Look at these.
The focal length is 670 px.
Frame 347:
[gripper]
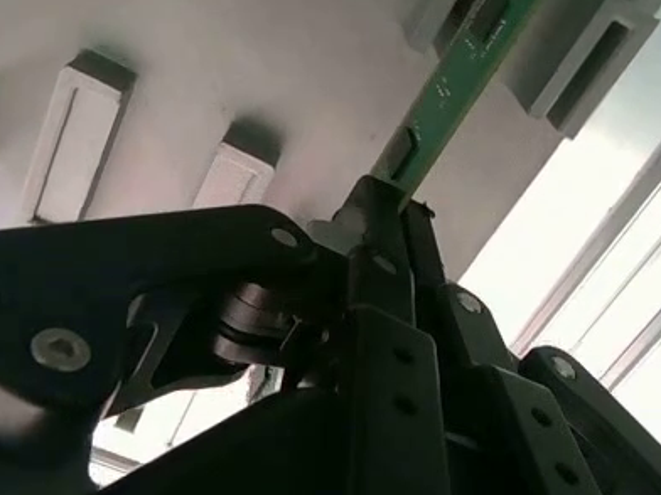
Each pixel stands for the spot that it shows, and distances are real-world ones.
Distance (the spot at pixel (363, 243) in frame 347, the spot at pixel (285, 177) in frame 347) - 84 millimeters
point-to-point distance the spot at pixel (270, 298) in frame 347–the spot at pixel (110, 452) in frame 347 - 207 millimeters
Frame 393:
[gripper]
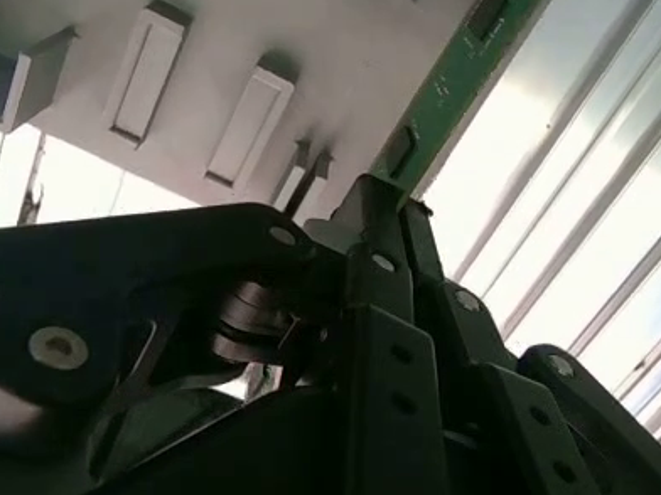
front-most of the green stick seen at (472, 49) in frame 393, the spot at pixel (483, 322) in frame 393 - The spot at pixel (483, 322) in frame 393
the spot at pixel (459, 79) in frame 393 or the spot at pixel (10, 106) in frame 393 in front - The spot at pixel (459, 79) in frame 393
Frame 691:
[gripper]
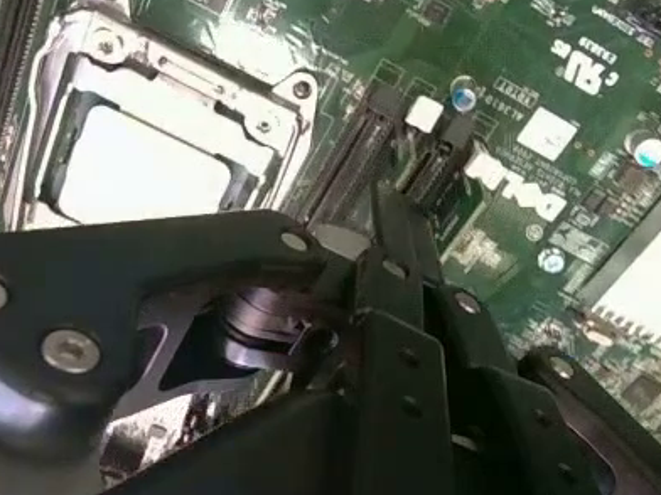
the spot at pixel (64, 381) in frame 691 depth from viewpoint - 71 millimeters
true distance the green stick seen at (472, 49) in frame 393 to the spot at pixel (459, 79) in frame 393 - 8 millimeters
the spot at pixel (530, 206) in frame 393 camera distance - 308 millimeters
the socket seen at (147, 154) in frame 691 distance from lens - 191 millimeters
